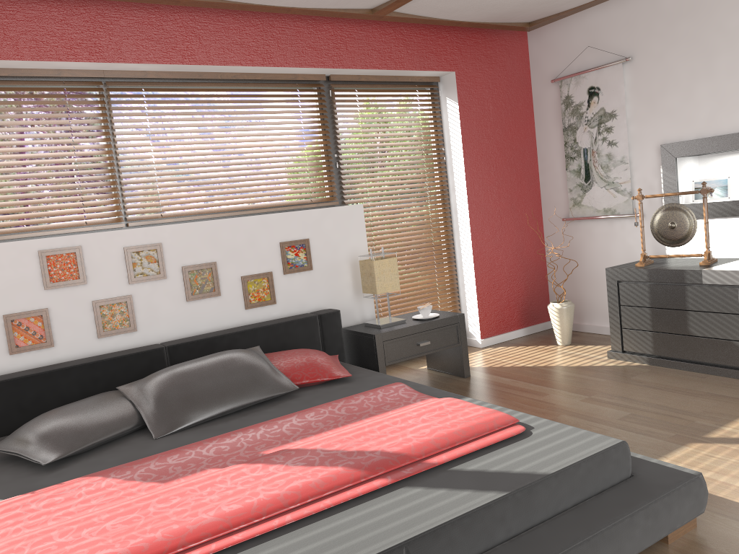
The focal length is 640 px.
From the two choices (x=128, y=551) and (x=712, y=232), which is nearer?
(x=128, y=551)

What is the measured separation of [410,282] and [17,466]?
115 inches

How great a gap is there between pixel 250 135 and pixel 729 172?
3.15 m

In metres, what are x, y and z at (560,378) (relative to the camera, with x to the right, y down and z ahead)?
(1.17, 0.62, 3.94)

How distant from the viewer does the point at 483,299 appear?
4.97 m

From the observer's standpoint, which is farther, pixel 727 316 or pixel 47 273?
pixel 727 316

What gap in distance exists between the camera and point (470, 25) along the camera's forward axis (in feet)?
14.8

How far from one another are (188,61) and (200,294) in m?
1.35

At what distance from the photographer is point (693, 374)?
371 cm

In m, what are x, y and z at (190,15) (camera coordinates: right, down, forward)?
(-1.03, -1.51, 3.69)

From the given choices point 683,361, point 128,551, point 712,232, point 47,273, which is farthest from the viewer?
point 712,232

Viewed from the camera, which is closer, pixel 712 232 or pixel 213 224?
pixel 213 224

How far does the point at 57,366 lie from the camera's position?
313 cm

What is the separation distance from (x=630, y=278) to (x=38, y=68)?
3.65 m

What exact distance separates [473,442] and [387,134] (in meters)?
2.96

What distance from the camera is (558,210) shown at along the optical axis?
5.16 meters

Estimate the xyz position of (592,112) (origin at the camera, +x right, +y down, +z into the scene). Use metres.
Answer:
(1.64, -1.22, 4.73)

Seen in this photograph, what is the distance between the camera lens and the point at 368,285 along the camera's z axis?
4031 mm

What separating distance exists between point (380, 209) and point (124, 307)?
1954 mm

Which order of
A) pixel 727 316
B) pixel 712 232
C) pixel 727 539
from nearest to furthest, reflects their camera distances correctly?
pixel 727 539 → pixel 727 316 → pixel 712 232

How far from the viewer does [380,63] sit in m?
4.40

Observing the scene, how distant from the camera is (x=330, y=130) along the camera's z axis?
444 cm

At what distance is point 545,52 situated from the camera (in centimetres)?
503
